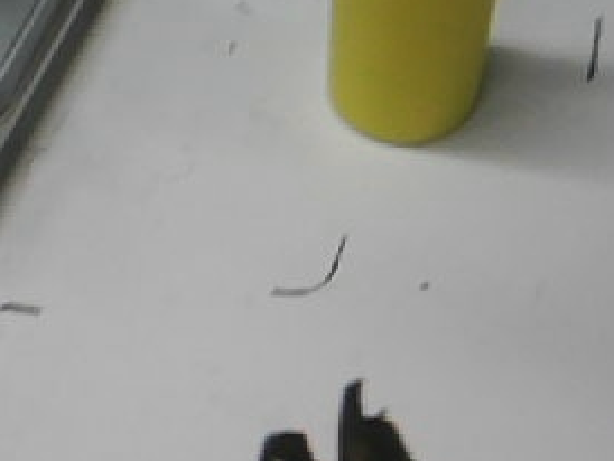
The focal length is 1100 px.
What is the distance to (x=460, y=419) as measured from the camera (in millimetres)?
381

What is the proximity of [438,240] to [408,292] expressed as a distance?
0.027 meters

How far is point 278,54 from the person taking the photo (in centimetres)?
48.0

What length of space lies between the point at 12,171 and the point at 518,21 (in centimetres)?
23.1

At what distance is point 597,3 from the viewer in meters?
0.503

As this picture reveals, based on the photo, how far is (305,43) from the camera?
19.06 inches

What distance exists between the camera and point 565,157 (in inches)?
17.72

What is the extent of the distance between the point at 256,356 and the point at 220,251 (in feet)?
0.156

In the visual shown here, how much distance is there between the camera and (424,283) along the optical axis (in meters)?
0.413

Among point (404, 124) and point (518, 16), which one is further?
point (518, 16)

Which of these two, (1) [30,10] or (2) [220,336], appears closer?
(2) [220,336]

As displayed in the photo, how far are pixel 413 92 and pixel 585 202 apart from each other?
0.269 ft

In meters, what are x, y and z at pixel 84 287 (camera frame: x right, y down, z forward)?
(-0.083, 0.021, 0.410)

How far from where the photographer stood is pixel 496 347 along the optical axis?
1.306 feet

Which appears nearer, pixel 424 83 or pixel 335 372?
pixel 335 372

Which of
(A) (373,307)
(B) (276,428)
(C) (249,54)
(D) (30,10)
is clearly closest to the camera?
(B) (276,428)

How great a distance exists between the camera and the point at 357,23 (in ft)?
1.317

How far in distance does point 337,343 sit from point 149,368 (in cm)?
6.8

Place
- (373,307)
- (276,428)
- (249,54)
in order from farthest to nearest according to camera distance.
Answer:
1. (249,54)
2. (373,307)
3. (276,428)

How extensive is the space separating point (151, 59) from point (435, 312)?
6.70 inches

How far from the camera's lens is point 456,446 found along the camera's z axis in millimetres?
376

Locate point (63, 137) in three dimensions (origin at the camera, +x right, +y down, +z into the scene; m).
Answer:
(-0.099, -0.038, 0.449)

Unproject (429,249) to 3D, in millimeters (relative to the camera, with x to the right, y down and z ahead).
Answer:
(47, 7, 423)
